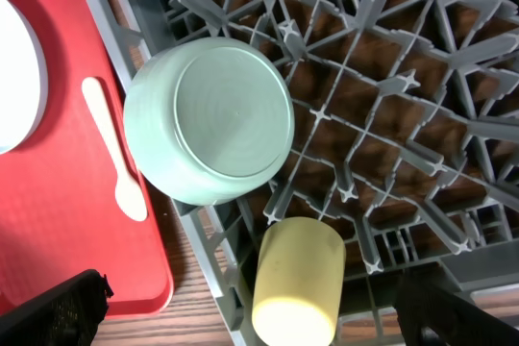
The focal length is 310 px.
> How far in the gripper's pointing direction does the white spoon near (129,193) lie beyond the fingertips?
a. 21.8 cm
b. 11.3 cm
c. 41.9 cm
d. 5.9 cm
a
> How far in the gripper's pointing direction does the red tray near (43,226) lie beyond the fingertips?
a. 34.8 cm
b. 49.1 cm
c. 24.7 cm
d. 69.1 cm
c
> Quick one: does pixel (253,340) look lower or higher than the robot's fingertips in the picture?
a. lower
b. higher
a
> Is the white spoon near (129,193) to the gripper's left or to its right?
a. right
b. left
b
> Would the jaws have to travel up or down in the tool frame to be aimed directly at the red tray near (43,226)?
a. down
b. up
a
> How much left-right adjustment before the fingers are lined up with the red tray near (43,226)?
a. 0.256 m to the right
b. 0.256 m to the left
b
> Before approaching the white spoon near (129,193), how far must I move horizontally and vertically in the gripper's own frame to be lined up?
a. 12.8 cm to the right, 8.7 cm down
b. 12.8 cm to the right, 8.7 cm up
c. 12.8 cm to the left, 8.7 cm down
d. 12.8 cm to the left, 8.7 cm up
c
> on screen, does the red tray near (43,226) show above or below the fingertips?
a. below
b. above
b
